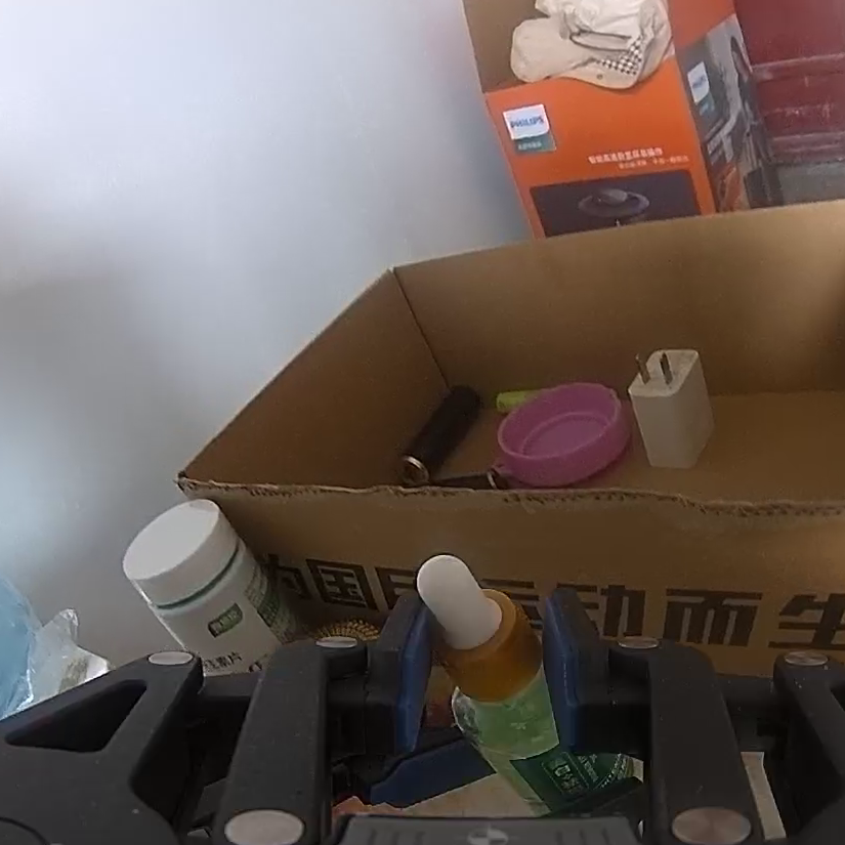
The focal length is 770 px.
Input: To close the gap between the black cylinder at pixel 441,432 and the white charger plug by moving only the black cylinder at pixel 441,432, which way should the arm slide it in the image, right or left?
1. left
2. right
Output: 2
Input: If x runs from the photo's left edge rightward, is the white charger plug's x minus the black cylinder at pixel 441,432's x positive?
1. no
2. yes
Output: 2
